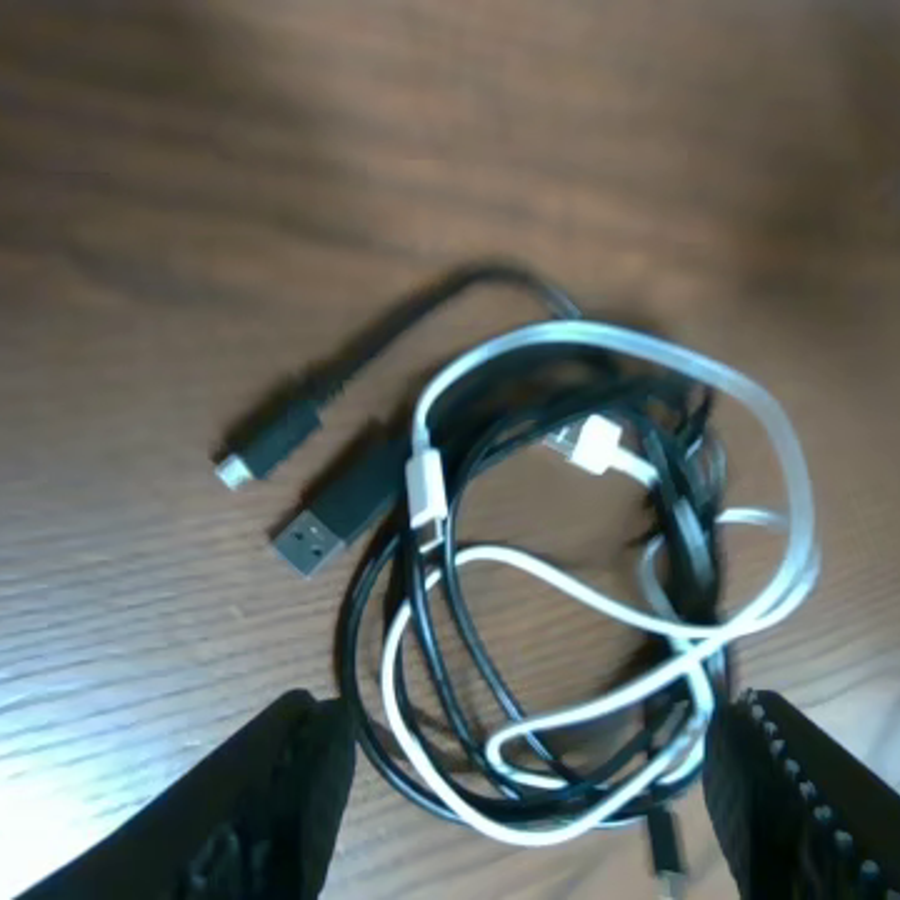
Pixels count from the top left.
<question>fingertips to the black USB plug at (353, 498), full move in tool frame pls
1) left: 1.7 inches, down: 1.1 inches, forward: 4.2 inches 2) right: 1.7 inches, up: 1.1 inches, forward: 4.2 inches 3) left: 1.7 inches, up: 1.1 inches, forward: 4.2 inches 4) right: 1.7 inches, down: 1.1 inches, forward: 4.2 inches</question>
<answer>1</answer>
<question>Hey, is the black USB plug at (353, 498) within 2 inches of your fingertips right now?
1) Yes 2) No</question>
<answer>2</answer>
